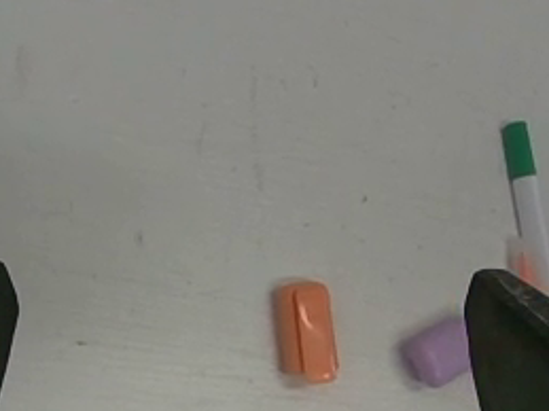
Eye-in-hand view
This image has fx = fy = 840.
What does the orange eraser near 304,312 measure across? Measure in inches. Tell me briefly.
Around 0.9 in, I'd say.
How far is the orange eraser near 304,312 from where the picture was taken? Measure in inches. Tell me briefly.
Depth: 14.4 in.
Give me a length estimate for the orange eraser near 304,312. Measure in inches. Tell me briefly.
Probably 1.7 in.
